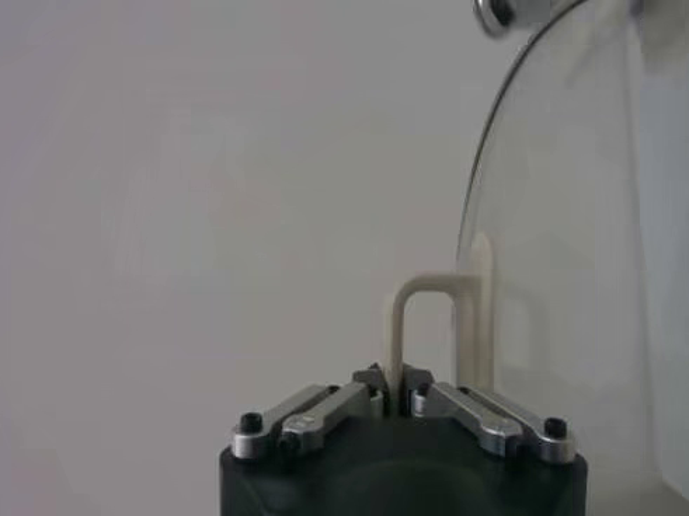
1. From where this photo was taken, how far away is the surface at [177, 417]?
587 mm
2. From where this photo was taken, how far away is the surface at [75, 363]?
598 mm
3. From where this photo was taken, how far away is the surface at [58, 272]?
596 mm
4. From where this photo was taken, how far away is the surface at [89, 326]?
596 mm
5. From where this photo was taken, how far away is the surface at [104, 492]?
599 mm
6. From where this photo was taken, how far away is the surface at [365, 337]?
553 mm
